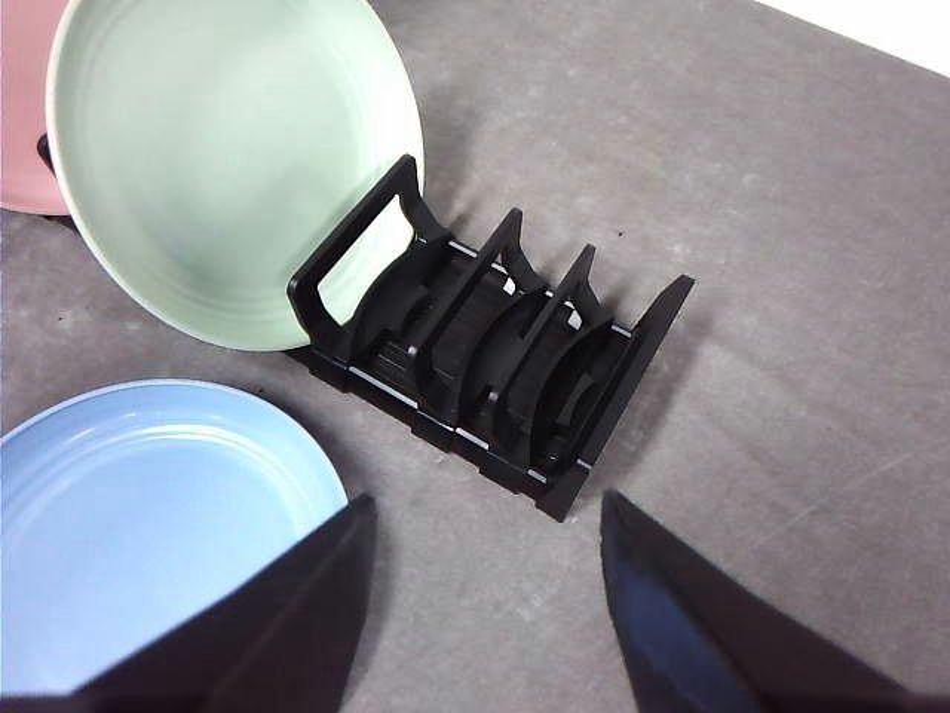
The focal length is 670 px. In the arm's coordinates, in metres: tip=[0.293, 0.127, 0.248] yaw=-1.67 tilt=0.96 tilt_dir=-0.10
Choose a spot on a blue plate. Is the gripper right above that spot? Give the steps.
Blue plate: pixel (147, 536)
Spot straight below the gripper: (478, 685)
Gap right in the picture ≈ -0.160 m
Gap up in the picture ≈ 0.060 m
Picture right, in the arm's axes = (cos(yaw), sin(yaw)) = (cos(-1.67), sin(-1.67)) = (-0.099, -0.995)
Picture up, in the arm's axes = (-sin(yaw), cos(yaw)) = (0.995, -0.099)
Move = gap right * picture right + gap up * picture up = -0.160 * (-0.099, -0.995) + 0.060 * (0.995, -0.099) = (0.076, 0.153) m
Target = tip + move = (0.293, 0.127) + (0.076, 0.153) = (0.369, 0.280) m
Length of the move = sqrt(0.076^2 + 0.153^2) = 0.171 m
Lined up (within 0.02 m)? 0.171 >= 0.02, so no
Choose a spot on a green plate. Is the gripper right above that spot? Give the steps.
Green plate: pixel (223, 164)
Spot straight below the gripper: (478, 685)
Gap right in the picture ≈ -0.131 m
Gap up in the picture ≈ 0.220 m
Picture right, in the arm's axes = (cos(yaw), sin(yaw)) = (cos(-1.67), sin(-1.67)) = (-0.099, -0.995)
Picture up, in the arm's axes = (-sin(yaw), cos(yaw)) = (0.995, -0.099)
Move = gap right * picture right + gap up * picture up = -0.131 * (-0.099, -0.995) + 0.220 * (0.995, -0.099) = (0.232, 0.109) m
Target = tip + move = (0.293, 0.127) + (0.232, 0.109) = (0.525, 0.236) m
Length of the move = sqrt(0.232^2 + 0.109^2) = 0.256 m
Lined up (within 0.02 m)? 0.256 >= 0.02, so no
